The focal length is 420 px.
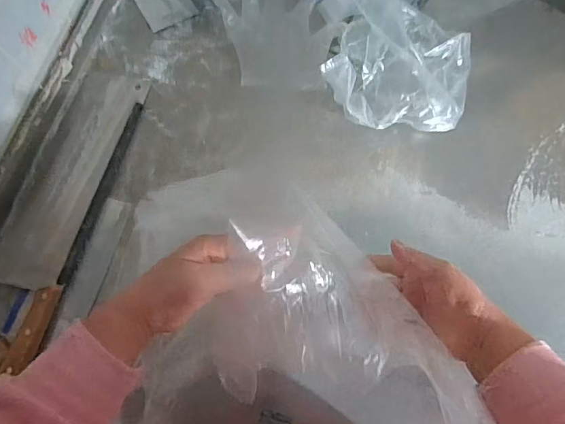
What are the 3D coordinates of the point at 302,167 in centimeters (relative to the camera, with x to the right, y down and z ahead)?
(2.7, -6.5, 60.6)

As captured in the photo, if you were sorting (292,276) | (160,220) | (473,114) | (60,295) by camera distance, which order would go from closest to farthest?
(292,276) < (160,220) < (60,295) < (473,114)

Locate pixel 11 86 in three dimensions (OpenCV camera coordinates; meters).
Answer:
(-0.374, -0.172, 0.539)

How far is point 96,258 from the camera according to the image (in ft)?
1.86

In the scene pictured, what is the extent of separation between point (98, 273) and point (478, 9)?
72.5 cm

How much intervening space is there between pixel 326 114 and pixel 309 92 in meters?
0.04

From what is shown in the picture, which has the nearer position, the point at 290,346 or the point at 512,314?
the point at 290,346

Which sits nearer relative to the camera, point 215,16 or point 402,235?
point 402,235

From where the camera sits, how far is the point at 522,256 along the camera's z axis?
0.58 meters

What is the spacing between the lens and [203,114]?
0.64 m

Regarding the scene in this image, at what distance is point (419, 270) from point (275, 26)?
0.46 metres

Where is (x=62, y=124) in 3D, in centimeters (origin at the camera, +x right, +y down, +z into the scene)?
(-34.6, -13.8, 63.0)

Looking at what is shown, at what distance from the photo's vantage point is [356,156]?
0.61m

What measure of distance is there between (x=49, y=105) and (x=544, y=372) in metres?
0.67

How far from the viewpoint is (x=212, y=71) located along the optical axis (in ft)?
2.17

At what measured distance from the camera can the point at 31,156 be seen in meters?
0.60

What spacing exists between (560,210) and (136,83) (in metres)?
0.64

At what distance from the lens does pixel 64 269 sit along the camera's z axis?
1.789ft

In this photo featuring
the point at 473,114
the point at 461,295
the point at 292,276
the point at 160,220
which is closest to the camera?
the point at 292,276

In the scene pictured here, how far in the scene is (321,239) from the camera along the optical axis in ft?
1.51

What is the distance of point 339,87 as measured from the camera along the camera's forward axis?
21.29 inches

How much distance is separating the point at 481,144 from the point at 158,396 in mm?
534

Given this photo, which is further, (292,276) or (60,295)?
(60,295)
